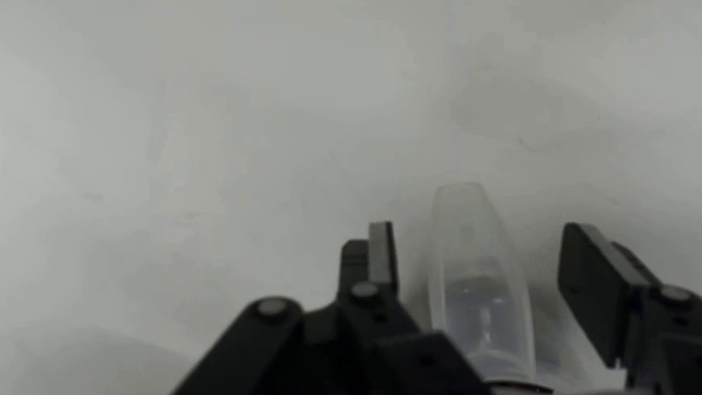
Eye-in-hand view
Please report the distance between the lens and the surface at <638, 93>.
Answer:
0.222 m from the camera.
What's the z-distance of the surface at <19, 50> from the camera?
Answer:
Approximately 0.240 m.
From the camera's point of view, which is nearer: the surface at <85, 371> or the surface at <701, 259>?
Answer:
Should be the surface at <701, 259>.
